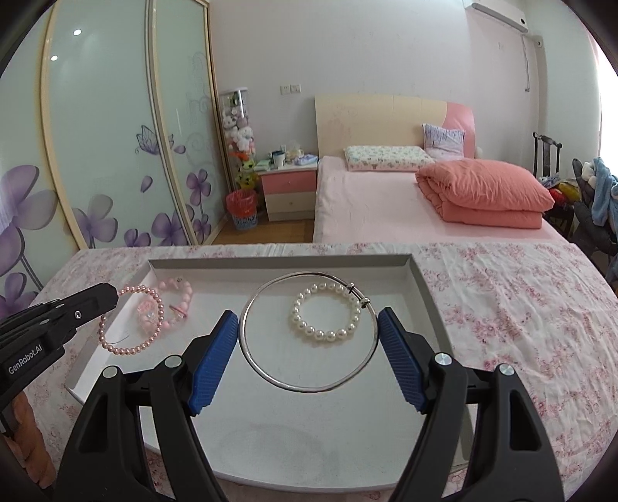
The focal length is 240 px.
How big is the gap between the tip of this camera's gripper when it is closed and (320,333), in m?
0.074

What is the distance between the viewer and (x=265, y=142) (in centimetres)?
198.3

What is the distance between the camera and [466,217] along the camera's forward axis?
2.936 feet

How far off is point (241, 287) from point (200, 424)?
155 millimetres

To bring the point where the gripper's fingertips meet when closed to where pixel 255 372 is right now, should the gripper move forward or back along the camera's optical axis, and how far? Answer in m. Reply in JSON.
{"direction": "forward", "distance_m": 0.043}

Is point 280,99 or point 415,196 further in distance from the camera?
point 280,99

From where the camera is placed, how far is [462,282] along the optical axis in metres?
0.235

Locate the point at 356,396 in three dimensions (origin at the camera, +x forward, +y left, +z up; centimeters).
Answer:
(15.0, -3.5, -10.7)

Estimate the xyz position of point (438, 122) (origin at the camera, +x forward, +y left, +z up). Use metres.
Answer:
(1.653, -1.143, 1.130)

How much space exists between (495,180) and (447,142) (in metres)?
1.054

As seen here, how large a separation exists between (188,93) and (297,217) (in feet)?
4.521

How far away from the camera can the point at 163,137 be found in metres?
1.146

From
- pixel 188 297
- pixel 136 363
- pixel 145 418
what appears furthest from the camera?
pixel 188 297

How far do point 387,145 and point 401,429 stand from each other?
209.1 centimetres

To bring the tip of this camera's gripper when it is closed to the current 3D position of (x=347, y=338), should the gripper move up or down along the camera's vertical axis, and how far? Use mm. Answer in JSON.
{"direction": "down", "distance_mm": 40}

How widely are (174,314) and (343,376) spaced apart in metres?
0.180

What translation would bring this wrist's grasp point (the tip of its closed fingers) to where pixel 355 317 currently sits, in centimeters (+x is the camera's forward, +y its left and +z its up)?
(7.5, -4.1, -2.3)

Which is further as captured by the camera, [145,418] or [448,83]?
[448,83]

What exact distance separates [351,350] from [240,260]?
15.2 centimetres

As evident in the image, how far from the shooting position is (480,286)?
8.84 inches

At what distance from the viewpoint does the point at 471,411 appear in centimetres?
11.5

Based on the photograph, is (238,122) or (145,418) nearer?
(145,418)

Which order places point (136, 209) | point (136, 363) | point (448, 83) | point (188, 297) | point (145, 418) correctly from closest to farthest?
point (145, 418) → point (136, 363) → point (188, 297) → point (136, 209) → point (448, 83)

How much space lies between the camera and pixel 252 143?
6.116ft

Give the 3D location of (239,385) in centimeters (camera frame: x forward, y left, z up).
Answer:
(16.3, 5.5, -10.8)

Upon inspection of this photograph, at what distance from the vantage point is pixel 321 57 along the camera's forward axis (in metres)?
1.517

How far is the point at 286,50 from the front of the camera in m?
1.490
